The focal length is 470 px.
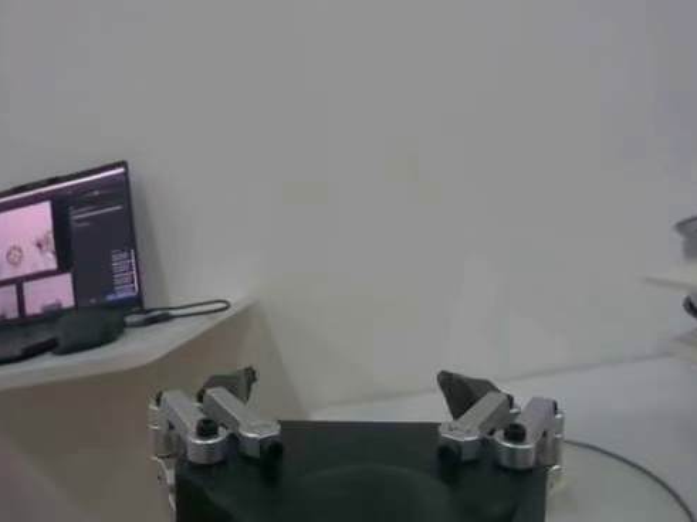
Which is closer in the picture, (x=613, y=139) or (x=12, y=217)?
(x=613, y=139)

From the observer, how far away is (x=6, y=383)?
0.452 meters

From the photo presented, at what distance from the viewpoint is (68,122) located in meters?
0.795

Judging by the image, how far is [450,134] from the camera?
2.322 feet

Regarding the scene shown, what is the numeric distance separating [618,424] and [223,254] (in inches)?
23.64

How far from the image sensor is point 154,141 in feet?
2.548

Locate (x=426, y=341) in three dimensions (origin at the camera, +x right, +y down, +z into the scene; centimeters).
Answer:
(12.2, 12.6, 74.0)

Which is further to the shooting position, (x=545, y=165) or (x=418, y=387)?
(x=418, y=387)

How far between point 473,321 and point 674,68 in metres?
0.446

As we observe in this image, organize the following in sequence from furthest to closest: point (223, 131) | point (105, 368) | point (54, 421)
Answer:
point (54, 421)
point (223, 131)
point (105, 368)

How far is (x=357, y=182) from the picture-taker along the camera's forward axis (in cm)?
73.4

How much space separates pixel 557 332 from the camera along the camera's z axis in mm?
710

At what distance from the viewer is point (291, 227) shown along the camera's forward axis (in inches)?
29.77

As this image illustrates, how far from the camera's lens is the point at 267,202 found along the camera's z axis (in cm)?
75.8

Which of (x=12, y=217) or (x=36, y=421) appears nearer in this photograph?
(x=12, y=217)

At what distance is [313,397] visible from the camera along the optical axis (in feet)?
2.550

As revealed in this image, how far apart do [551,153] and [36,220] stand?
84.1cm

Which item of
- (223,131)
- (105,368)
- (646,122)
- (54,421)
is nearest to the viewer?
(105,368)

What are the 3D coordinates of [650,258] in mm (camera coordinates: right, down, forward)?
(433, -3, 682)

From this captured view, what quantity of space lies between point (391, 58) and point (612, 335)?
20.76 inches

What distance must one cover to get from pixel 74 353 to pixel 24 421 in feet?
1.783

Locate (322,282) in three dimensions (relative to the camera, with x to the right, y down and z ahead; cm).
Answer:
(-4.2, 3.5, 75.7)

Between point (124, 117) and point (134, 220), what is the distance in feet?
0.580
